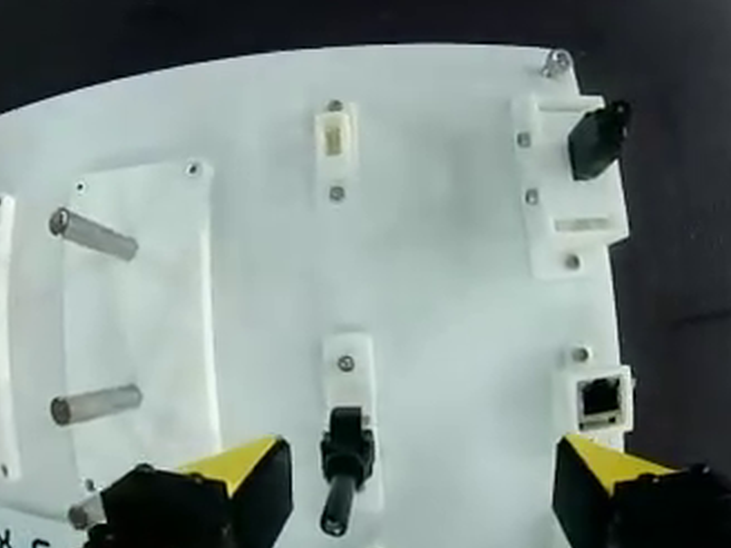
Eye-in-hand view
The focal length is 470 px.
**What's the depth to point <466, 388> (centimeters)? Roughly is fine. Use a full sentence.**
Seen from the camera, point <466, 388> lies at a depth of 15 centimetres.

**Work out how far point <157, 226> is from the camera's viewpoint. Report lengths in centimeters. Roughly is fine. Use a full sentence.**
The distance from the camera to point <157, 226> is 15 centimetres.

**Point <268, 85> — depth (centimeters)? Roughly is fine. Use a full sentence.**
The distance from the camera to point <268, 85> comes out to 16 centimetres.

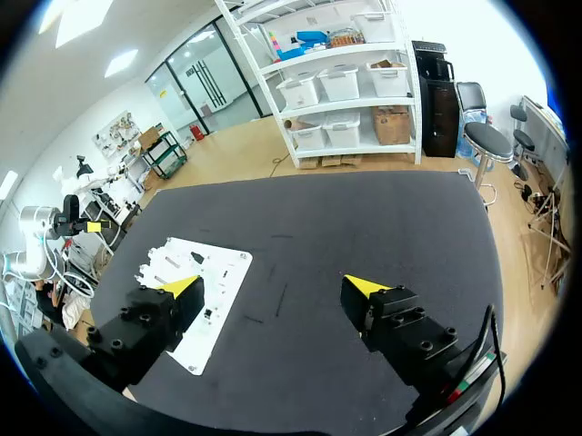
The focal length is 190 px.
**What's the depth to point <168, 122> (centimeters)? Roughly is fine. Use a full sentence.**
Seen from the camera, point <168, 122> lies at a depth of 335 centimetres.

**Work out how far point <416, 151> is from the camera's viewpoint. Report lengths in centimeters. Roughly is fine. Use a full sentence.**
The distance from the camera to point <416, 151> is 112 centimetres.

**Point <345, 200> — depth (centimeters)? Roughly is fine. Use a full sentence.**
The distance from the camera to point <345, 200> comes out to 37 centimetres.

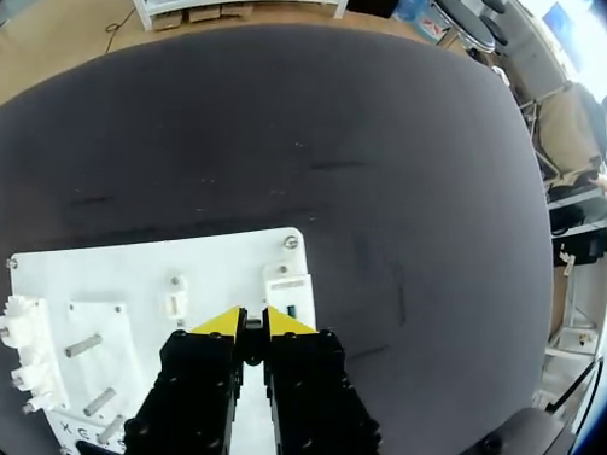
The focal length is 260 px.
**What's the depth to point <436, 205> (centimeters)? Roughly is fine. Use a full sentence.**
Seen from the camera, point <436, 205> lies at a depth of 22 centimetres.

**Work out how far point <336, 346> is from the camera's viewpoint. Report lengths in centimeters. Roughly is fine. Use a full sentence.**
The distance from the camera to point <336, 346> is 8 centimetres.

**Point <87, 65> — depth (centimeters)? Roughly is fine. Use a full sentence.**
The distance from the camera to point <87, 65> comes out to 17 centimetres.

